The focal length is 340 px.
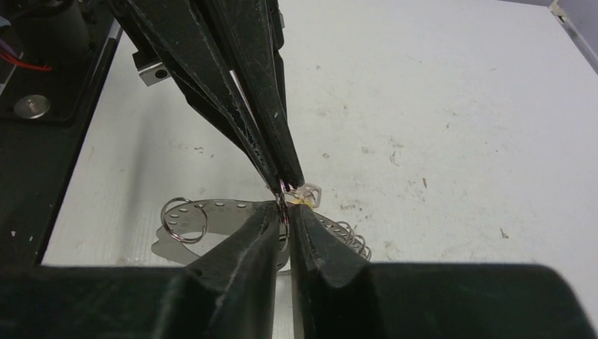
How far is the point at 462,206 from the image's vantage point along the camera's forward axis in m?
0.36

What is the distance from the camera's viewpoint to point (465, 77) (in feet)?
1.58

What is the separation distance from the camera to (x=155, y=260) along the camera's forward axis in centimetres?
27.2

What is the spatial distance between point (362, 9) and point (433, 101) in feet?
0.65

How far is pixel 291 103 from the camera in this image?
0.39 metres

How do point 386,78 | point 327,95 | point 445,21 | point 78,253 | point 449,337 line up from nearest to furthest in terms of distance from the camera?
point 449,337 < point 78,253 < point 327,95 < point 386,78 < point 445,21

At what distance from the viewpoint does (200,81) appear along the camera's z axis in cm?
12.3

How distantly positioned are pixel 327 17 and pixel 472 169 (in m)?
0.29

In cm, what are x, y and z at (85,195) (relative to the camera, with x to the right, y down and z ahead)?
(-18.6, 2.3, 29.0)

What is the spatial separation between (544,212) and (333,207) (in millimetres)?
241

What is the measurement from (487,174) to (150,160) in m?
0.36

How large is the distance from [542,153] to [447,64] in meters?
0.17

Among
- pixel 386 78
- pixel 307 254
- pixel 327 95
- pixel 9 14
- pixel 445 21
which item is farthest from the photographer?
pixel 445 21

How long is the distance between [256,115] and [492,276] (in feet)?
0.36

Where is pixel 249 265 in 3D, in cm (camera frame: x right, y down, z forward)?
(-1.1, 2.2, 7.6)

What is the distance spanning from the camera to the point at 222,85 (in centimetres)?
12.5

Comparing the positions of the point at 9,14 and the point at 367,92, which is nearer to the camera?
the point at 9,14

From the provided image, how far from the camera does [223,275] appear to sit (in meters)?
0.07

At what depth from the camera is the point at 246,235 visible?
0.10 metres

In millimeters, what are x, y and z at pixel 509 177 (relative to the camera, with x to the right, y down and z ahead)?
(241, 9, 393)

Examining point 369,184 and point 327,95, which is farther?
point 327,95

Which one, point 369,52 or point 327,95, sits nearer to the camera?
point 327,95

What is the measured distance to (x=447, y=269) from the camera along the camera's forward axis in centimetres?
3.4
